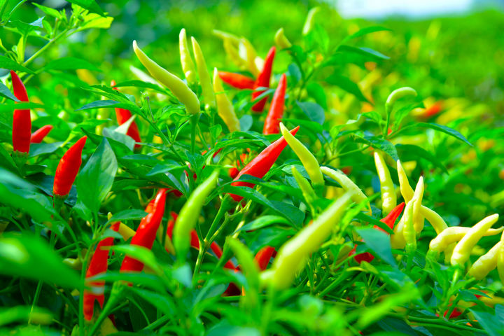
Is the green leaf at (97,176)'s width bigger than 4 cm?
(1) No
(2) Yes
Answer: (1) No
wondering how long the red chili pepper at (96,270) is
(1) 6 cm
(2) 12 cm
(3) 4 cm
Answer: (1) 6 cm
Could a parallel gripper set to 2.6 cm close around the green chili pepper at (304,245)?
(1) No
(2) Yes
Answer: (2) Yes
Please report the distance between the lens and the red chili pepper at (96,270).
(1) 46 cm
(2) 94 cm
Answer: (1) 46 cm
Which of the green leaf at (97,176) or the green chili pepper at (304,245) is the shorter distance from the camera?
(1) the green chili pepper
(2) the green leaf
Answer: (1) the green chili pepper
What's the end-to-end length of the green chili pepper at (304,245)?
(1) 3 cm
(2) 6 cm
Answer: (2) 6 cm
